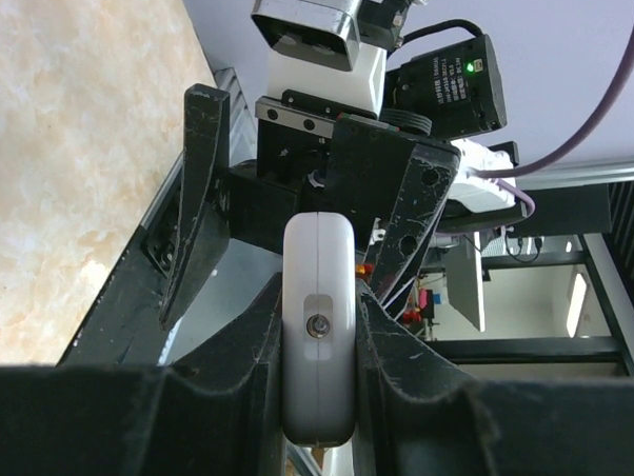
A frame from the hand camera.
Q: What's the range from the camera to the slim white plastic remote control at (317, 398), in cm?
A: roughly 9.5 centimetres
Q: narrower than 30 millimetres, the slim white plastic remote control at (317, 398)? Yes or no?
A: yes
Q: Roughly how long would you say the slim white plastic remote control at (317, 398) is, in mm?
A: roughly 51 millimetres
